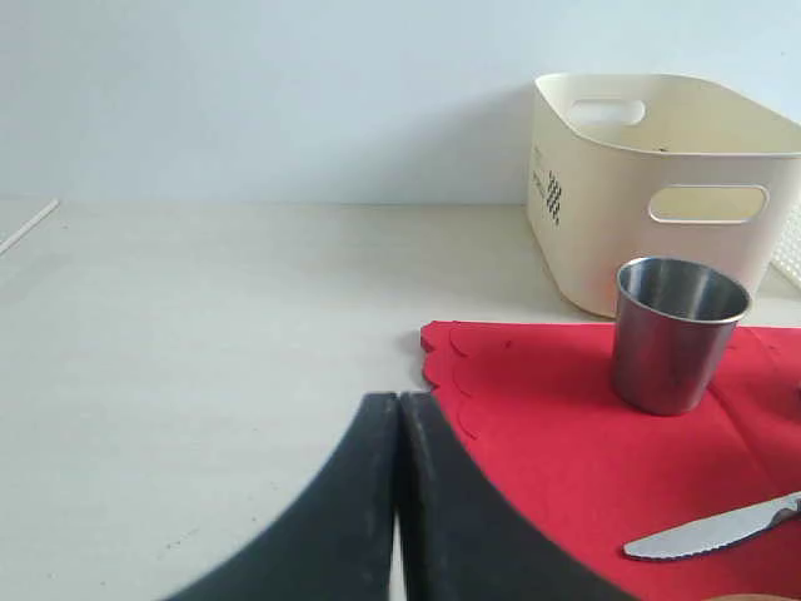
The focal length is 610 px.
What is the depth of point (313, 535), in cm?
7.0
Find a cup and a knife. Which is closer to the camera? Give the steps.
Cup: pixel (673, 333), depth ≈ 35.9 cm
Knife: pixel (714, 530), depth ≈ 31.4 cm
Depths: 31.4 < 35.9
Closer to the camera: knife
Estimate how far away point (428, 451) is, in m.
0.09
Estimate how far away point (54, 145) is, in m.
0.67
